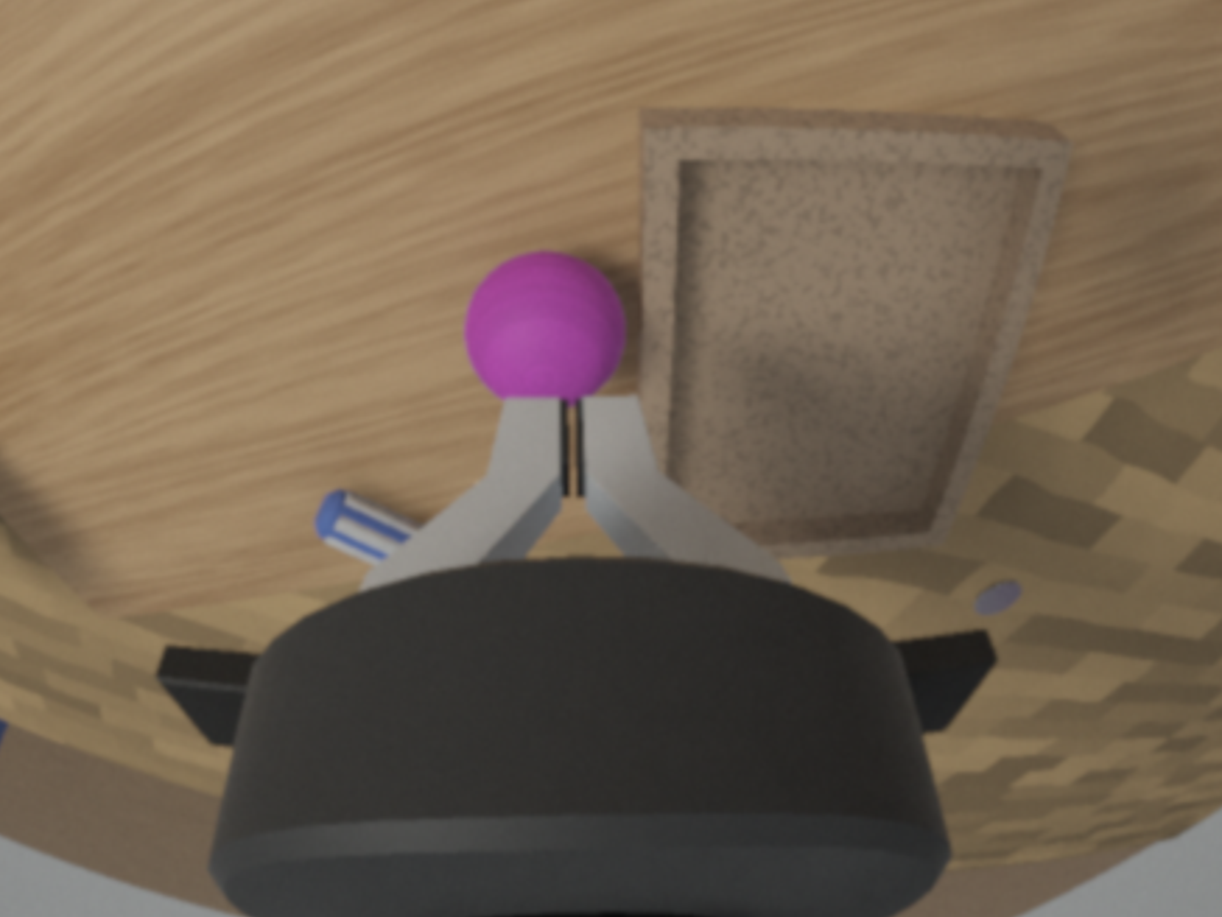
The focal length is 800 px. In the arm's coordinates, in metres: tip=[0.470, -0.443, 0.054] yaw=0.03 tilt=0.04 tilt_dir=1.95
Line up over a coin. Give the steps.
Coin: at (996, 596)
Going straight down, the gripper lands at: (571, 225)
Offset right in the image ~ 0.180 m
Offset up in the image ~ -0.171 m
Image right, in the arm's axes = (cos(yaw), sin(yaw)) = (cos(0.03), sin(0.03)) = (1.000, 0.030)
Image up, in the arm's axes = (-sin(yaw), cos(yaw)) = (-0.030, 1.000)
Move = offset right * image right + offset up * image up = 0.180 * (1.000, 0.030) + (-0.171) * (-0.030, 1.000) = (0.185, -0.166) m
Goal = tip + move = (0.470, -0.443) + (0.185, -0.166) = (0.655, -0.609) m
Distance to move = sqrt(0.185**2 + (-0.166)**2) = 0.249 m
Already lined up (within 0.02 m)? 0.249 >= 0.02, so no
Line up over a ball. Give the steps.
Ball: at (543, 328)
Going straight down, the gripper lands at: (571, 225)
Offset right in the image ~ -0.006 m
Offset up in the image ~ -0.007 m
Image right, in the arm's axes = (cos(yaw), sin(yaw)) = (cos(0.03), sin(0.03)) = (1.000, 0.030)
Image up, in the arm's axes = (-sin(yaw), cos(yaw)) = (-0.030, 1.000)
Move = offset right * image right + offset up * image up = -0.006 * (1.000, 0.030) + (-0.007) * (-0.030, 1.000) = (-0.006, -0.007) m
Goal = tip + move = (0.470, -0.443) + (-0.006, -0.007) = (0.464, -0.450) m
Distance to move = sqrt((-0.006)**2 + (-0.007)**2) = 0.009 m
Already lined up (within 0.02 m)? 0.009 < 0.02, so yes
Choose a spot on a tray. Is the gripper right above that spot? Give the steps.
Tray: at (834, 311)
Going straight down, the gripper lands at: (571, 225)
Offset right in the image ~ 0.073 m
Offset up in the image ~ -0.025 m
Image right, in the arm's axes = (cos(yaw), sin(yaw)) = (cos(0.03), sin(0.03)) = (1.000, 0.030)
Image up, in the arm's axes = (-sin(yaw), cos(yaw)) = (-0.030, 1.000)
Move = offset right * image right + offset up * image up = 0.073 * (1.000, 0.030) + (-0.025) * (-0.030, 1.000) = (0.074, -0.023) m
Goal = tip + move = (0.470, -0.443) + (0.074, -0.023) = (0.544, -0.466) m
Distance to move = sqrt(0.074**2 + (-0.023)**2) = 0.077 m
Lined up (within 0.02 m)? 0.077 >= 0.02, so no
